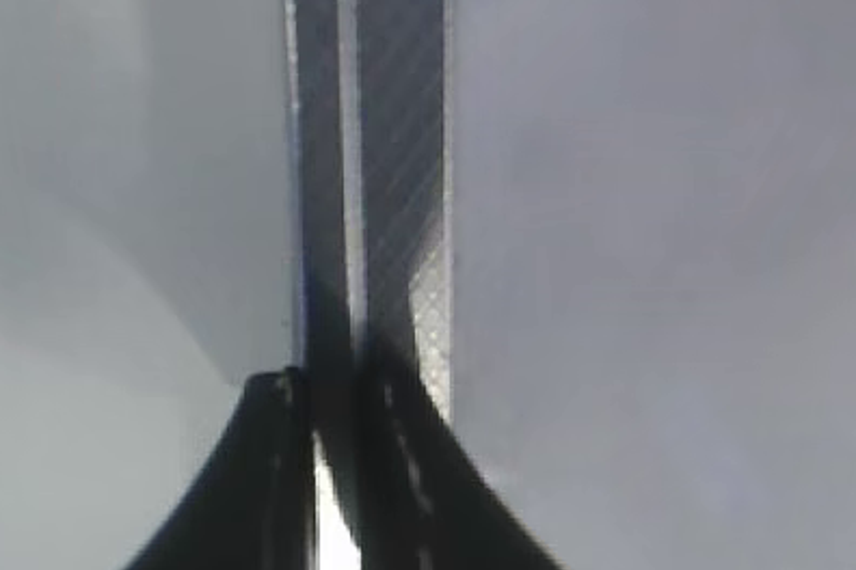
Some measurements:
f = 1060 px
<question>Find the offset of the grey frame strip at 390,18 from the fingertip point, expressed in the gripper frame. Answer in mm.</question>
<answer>4 millimetres right, 54 millimetres up, 2 millimetres back</answer>
